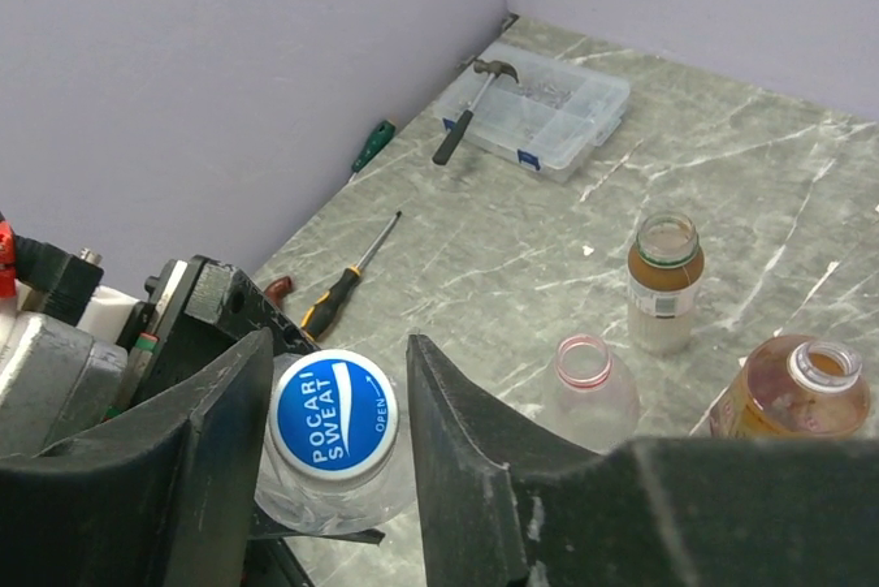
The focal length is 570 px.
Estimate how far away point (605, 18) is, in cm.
72.2
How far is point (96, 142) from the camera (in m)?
0.581
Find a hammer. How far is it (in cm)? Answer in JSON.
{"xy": [496, 67], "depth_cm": 70.6}
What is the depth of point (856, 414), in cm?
32.8
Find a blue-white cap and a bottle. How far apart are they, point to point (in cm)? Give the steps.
Blue-white cap: at (334, 405), depth ≈ 12.4 cm
Bottle: at (797, 392), depth ≈ 33.1 cm
Gap across the image ≈ 26.9 cm
Depth gap = 33.1 − 12.4 = 20.7 cm
Straight-line distance = √(gap across the image² + depth gap²) = √(26.9² + 20.7²) = 33.9 cm
